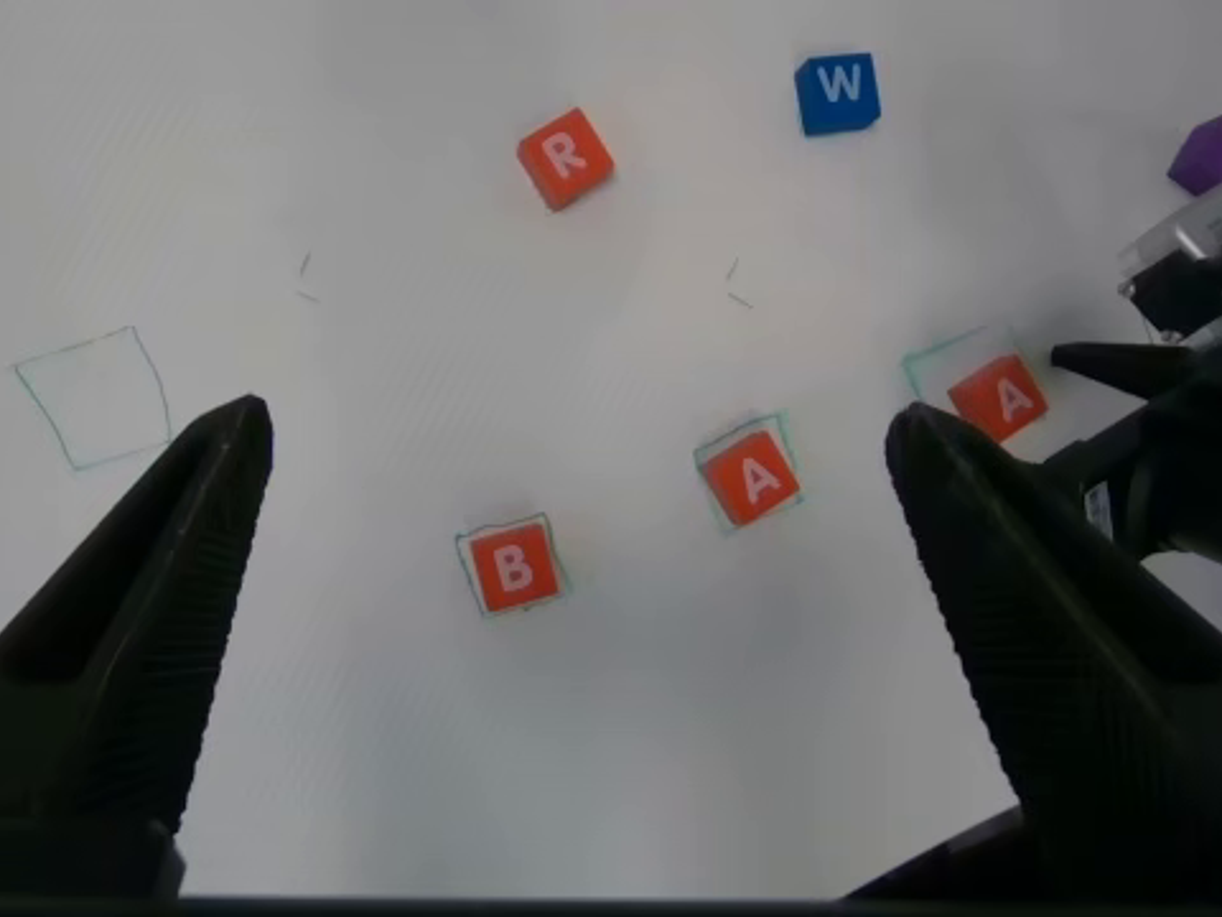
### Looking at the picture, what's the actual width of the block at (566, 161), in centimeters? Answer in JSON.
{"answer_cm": 3.2}

